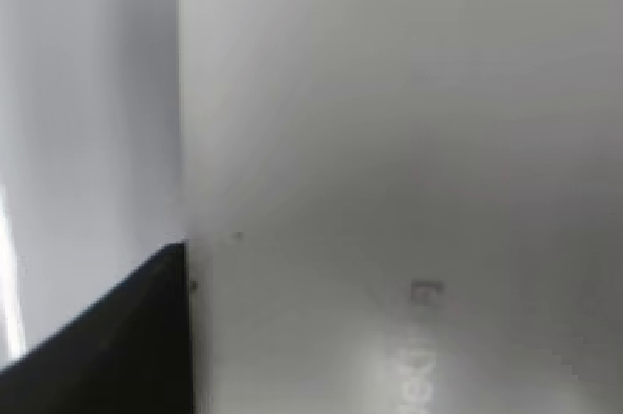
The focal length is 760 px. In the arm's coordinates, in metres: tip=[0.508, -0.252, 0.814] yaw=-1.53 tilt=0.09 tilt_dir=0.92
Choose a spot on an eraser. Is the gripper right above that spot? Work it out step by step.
Eraser: pixel (435, 175)
Going straight down, the gripper lands at: (407, 288)
Offset right in the picture ≈ 0.005 m
Offset up in the picture ≈ 0.028 m
Picture right, in the arm's axes = (cos(yaw), sin(yaw)) = (cos(-1.53), sin(-1.53)) = (0.041, -0.999)
Picture up, in the arm's axes = (-sin(yaw), cos(yaw)) = (0.999, 0.041)
Move = offset right × picture right + offset up × picture up = 0.005 × (0.041, -0.999) + 0.028 × (0.999, 0.041) = (0.028, -0.004) m
Target = tip + move = (0.508, -0.252) + (0.028, -0.004) = (0.536, -0.256) m
Distance to move = √(0.028² + (-0.004)²) = 0.028 m
Lined up (within 0.02 m)? 0.028 ≥ 0.02, so no
